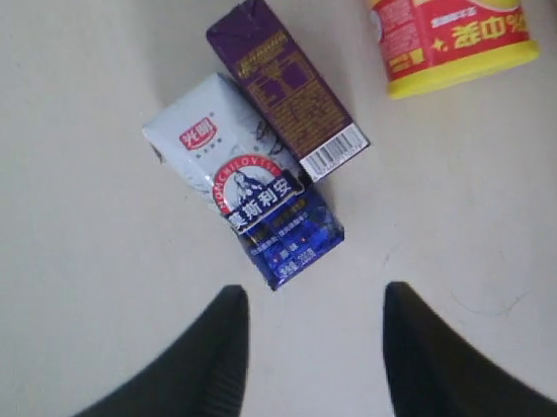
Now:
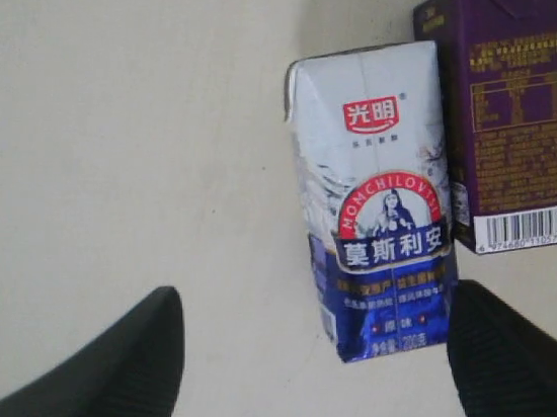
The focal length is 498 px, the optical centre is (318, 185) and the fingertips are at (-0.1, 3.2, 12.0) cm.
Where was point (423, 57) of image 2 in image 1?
[212, 85]
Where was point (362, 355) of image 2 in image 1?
[281, 281]
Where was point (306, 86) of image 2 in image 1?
[154, 137]
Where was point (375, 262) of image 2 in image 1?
[251, 219]
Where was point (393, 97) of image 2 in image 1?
[206, 117]
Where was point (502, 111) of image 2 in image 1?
[276, 91]
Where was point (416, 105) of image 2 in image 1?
[224, 115]
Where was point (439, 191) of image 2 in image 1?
[271, 157]
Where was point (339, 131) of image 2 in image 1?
[185, 153]
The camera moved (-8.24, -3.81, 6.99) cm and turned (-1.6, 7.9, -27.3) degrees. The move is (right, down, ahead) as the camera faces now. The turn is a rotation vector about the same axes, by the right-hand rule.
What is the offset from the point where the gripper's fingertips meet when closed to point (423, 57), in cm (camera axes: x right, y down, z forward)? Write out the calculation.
Match in image 1: (212, 85)
Lens distortion: small
With the camera's turn undone = (212, 85) rotated by (1.6, -7.9, 27.3) degrees = (204, 12)
Shift in x = 204 - 423 = -219 px
Pixels from centre = 204 - 318 = -114 px
Depth = (focal length * move right - pixels from centre * move ahead) / shift = (498 * (-8.24) - (-114) * 6.99) / (-219) = (-4103.52 - (-796.86)) / (-219) = -3306.66 / (-219) = 15.1 cm
Right of the camera = (x - centre x) * depth / focal length = (423 - 318) * 15.1 / 498 = 3.2 cm
Down from the camera = (y - centre y) * depth / focal length = (57 - 185) * 15.1 / 498 = -3.9 cm
Offset = (right, down, depth) - fingertips = (3.2, -3.9, 15.1) - (-0.1, 3.2, 12.0) = (3.3, -7.1, 3.1) cm
Would closing now pinch that exact spot? no
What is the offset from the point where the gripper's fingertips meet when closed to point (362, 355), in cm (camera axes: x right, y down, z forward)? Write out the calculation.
Match in image 1: (281, 281)
Lens distortion: small
With the camera's turn undone = (281, 281) rotated by (1.6, -7.9, 27.3) degrees = (176, 225)
Shift in x = 176 - 362 = -186 px
Pixels from centre = 176 - 318 = -142 px
Depth = (focal length * move right - pixels from centre * move ahead) / shift = (498 * (-8.24) - (-142) * 6.99) / (-186) = (-4103.52 - (-992.58)) / (-186) = -3110.94 / (-186) = 16.7 cm
Right of the camera = (x - centre x) * depth / focal length = (362 - 318) * 16.7 / 498 = 1.5 cm
Down from the camera = (y - centre y) * depth / focal length = (355 - 185) * 16.7 / 498 = 5.7 cm
Offset = (right, down, depth) - fingertips = (1.5, 5.7, 16.7) - (-0.1, 3.2, 12.0) = (1.6, 2.5, 4.7) cm
Would closing now pinch that exact spot? no
